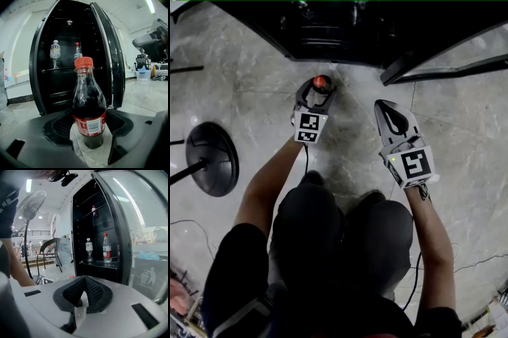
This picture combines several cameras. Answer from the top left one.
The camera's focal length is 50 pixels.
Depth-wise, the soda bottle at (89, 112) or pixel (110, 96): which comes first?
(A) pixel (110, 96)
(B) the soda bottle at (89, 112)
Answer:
B
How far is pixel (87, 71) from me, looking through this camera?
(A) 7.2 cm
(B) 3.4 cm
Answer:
A
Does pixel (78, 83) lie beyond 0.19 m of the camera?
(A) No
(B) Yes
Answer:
A
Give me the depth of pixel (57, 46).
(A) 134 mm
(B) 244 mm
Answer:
B
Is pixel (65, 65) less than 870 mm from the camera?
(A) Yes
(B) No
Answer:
A
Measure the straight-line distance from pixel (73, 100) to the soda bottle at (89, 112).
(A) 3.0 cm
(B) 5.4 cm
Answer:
A
